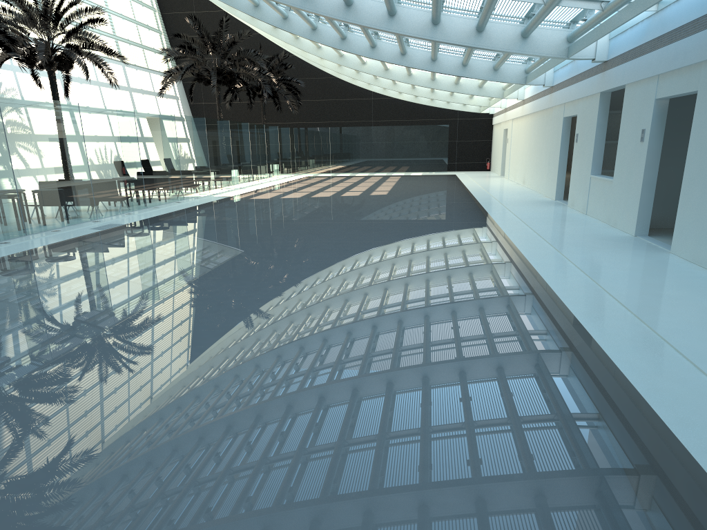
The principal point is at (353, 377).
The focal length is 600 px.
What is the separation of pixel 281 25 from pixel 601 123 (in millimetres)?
10733

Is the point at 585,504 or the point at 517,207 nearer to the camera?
the point at 585,504

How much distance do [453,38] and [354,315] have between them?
31.7 ft

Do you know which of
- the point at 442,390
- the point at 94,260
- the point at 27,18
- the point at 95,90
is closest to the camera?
the point at 442,390

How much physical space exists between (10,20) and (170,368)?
19.8 m

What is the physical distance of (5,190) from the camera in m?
11.7

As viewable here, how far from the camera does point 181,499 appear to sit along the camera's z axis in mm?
3060

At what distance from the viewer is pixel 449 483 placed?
124 inches

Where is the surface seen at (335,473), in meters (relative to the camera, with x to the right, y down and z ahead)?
(-0.10, 0.52, 3.28)

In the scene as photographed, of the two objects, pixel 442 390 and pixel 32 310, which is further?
pixel 32 310

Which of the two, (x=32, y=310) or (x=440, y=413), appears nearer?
(x=440, y=413)

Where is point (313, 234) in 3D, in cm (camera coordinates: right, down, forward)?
(-82, -288, 1216)

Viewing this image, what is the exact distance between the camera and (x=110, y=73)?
69.9ft

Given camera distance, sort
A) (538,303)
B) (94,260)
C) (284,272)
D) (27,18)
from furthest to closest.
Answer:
(27,18)
(94,260)
(284,272)
(538,303)

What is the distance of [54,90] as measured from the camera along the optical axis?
66.0ft

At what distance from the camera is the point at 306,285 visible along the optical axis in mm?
7712

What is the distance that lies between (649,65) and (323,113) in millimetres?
29554

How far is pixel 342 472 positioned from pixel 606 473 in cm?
141

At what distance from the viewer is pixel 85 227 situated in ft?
44.8

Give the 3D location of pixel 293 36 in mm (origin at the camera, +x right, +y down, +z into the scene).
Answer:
(-2401, -13680, 24204)

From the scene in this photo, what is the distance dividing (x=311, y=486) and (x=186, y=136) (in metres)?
19.9

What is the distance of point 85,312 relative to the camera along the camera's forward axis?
261 inches

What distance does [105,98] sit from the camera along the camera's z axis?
27.8 metres
